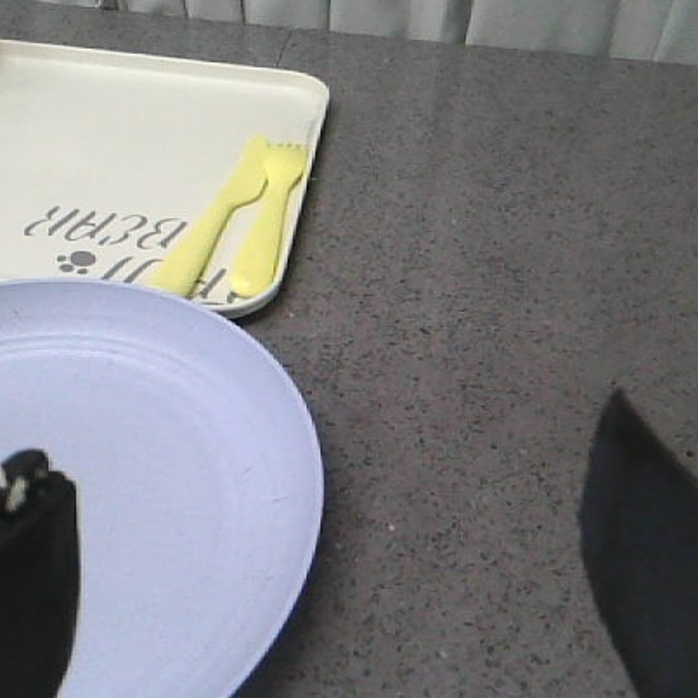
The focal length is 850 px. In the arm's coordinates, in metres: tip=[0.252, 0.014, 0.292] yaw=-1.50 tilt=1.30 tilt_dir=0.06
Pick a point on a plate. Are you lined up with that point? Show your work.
Plate: at (179, 428)
Spot straight below the gripper: below the image
Gap right in the image ~ -0.055 m
Gap up in the image ~ 0.172 m
Image right, in the arm's axes = (cos(yaw), sin(yaw)) = (cos(-1.50), sin(-1.50)) = (0.071, -0.997)
Image up, in the arm's axes = (-sin(yaw), cos(yaw)) = (0.997, 0.071)
Move = gap right * image right + gap up * image up = -0.055 * (0.071, -0.997) + 0.172 * (0.997, 0.071) = (0.168, 0.067) m
New position = tip + move = (0.252, 0.014) + (0.168, 0.067) = (0.420, 0.081) m
Length of the move = sqrt(0.168**2 + 0.067**2) = 0.181 m
Lined up (within 0.02 m)? 0.181 >= 0.02, so no
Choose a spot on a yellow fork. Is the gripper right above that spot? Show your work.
Yellow fork: at (286, 160)
Spot straight below the gripper: below the image
Gap right in the image ~ -0.014 m
Gap up in the image ~ 0.378 m
Image right, in the arm's axes = (cos(yaw), sin(yaw)) = (cos(-1.50), sin(-1.50)) = (0.071, -0.997)
Image up, in the arm's axes = (-sin(yaw), cos(yaw)) = (0.997, 0.071)
Move = gap right * image right + gap up * image up = -0.014 * (0.071, -0.997) + 0.378 * (0.997, 0.071) = (0.376, 0.041) m
New position = tip + move = (0.252, 0.014) + (0.376, 0.041) = (0.628, 0.055) m
Length of the move = sqrt(0.376**2 + 0.041**2) = 0.378 m
Lined up (within 0.02 m)? 0.378 >= 0.02, so no
